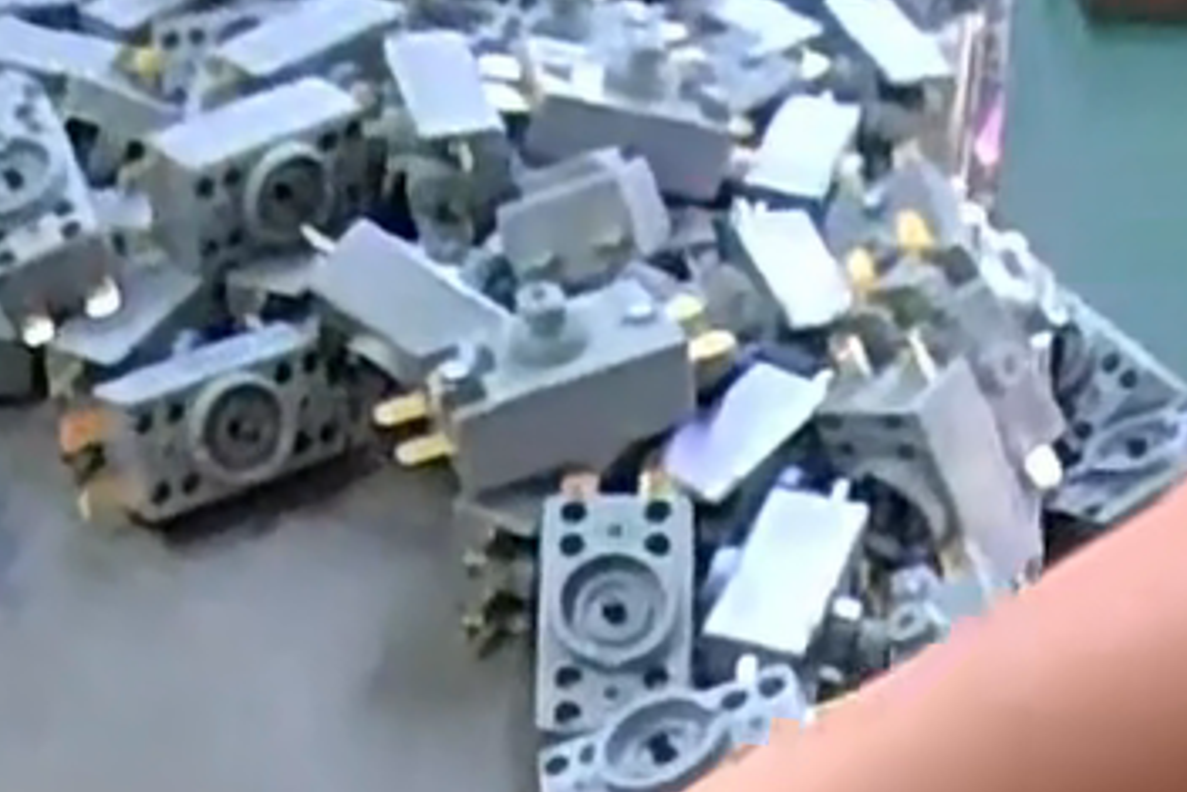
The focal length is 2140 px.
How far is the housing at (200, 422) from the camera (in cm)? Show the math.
Edges: (75, 477), (363, 362)
Actual size: about 6.5 cm
Size in the image = sqrt((363 - 75)^2 + (477 - 362)^2) = 310 px
Depth = focal length * actual size / size in the image = 2140 * 6.5 / 310 = 44.9 cm
